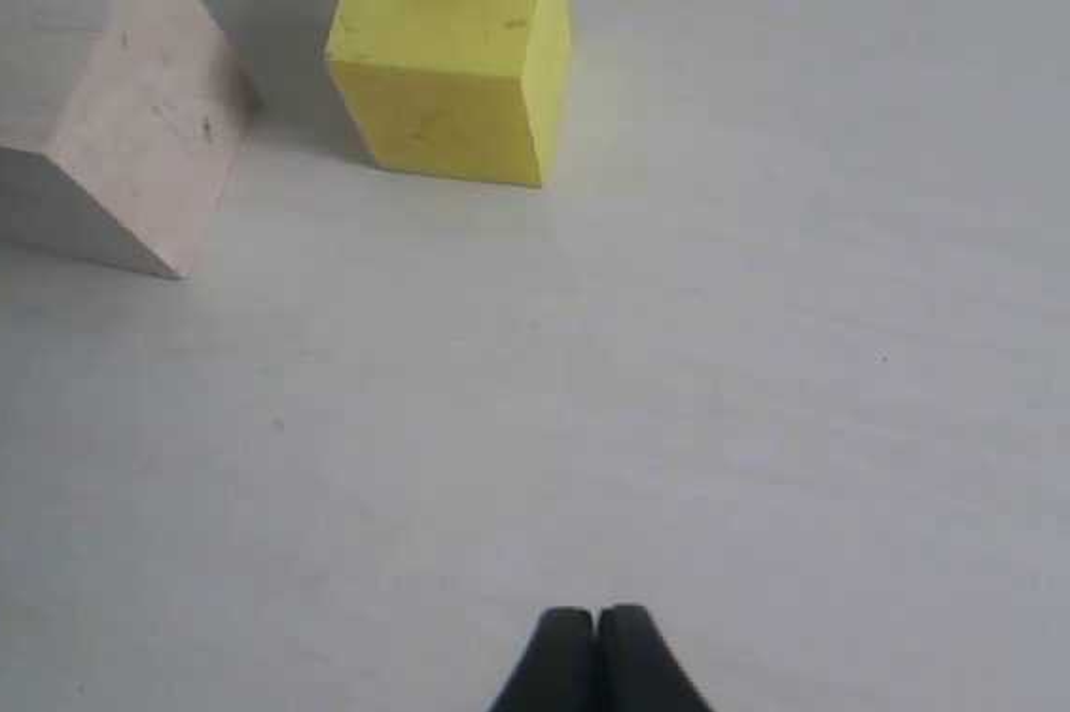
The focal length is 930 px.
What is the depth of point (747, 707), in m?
0.272
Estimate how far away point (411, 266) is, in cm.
32.3
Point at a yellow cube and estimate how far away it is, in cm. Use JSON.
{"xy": [449, 84], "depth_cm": 28.0}
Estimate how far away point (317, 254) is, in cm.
32.7
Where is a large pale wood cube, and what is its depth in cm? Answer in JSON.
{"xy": [118, 103], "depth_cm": 27.1}
